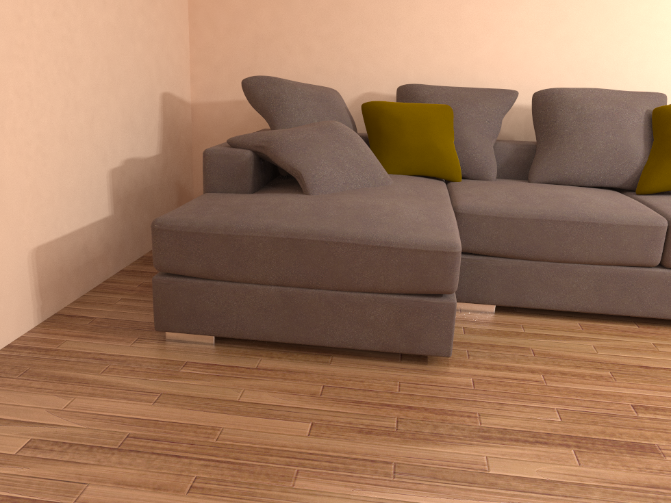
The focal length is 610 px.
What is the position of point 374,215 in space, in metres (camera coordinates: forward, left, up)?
(2.55, -0.16, 0.15)

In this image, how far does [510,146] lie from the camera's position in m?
3.78

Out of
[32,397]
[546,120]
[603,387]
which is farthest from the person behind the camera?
[546,120]

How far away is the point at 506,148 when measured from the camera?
3.78 m

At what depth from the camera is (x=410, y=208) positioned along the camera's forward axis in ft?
8.91

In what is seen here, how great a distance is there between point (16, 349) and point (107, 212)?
1019mm

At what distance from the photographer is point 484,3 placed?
3.99 metres

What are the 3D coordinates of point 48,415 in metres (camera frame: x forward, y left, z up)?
(2.05, 0.97, -0.56)

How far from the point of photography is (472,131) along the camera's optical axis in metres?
3.67

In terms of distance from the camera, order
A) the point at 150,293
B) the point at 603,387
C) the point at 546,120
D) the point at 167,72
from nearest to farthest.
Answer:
the point at 603,387
the point at 150,293
the point at 546,120
the point at 167,72

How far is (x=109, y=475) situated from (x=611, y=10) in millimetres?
3918

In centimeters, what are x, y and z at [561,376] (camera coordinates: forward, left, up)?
(246, -91, -50)

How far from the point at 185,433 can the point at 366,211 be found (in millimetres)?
1167

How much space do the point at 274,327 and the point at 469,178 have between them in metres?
1.75

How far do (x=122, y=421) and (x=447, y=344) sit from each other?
49.2 inches

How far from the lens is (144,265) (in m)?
3.62

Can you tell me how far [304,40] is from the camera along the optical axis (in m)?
4.20

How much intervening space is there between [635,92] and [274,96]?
214cm

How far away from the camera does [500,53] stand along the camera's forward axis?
13.3ft

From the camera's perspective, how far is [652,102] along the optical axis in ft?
11.7

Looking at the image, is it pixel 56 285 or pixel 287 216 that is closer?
pixel 287 216

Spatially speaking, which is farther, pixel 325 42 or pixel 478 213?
pixel 325 42

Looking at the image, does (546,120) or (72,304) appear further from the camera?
(546,120)
